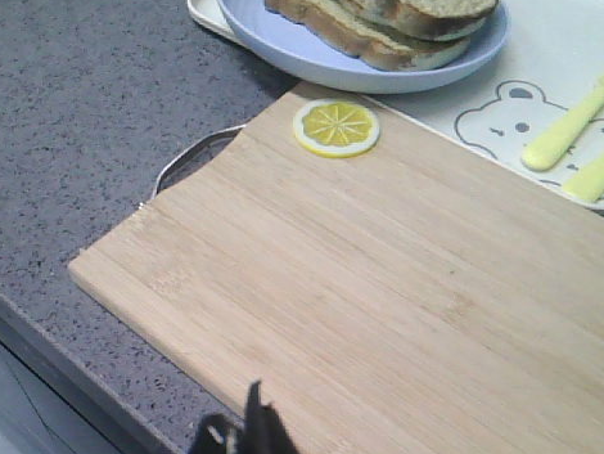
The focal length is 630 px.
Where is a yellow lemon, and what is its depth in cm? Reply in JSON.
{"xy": [332, 127], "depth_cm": 42.8}
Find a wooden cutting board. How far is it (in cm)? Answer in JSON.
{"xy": [435, 318], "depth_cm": 34.4}
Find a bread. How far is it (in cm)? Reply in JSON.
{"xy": [375, 44], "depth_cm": 45.2}
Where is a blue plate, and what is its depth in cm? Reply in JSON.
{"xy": [243, 16], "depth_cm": 49.8}
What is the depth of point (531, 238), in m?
0.376
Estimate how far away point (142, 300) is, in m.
0.351
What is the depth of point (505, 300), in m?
0.350
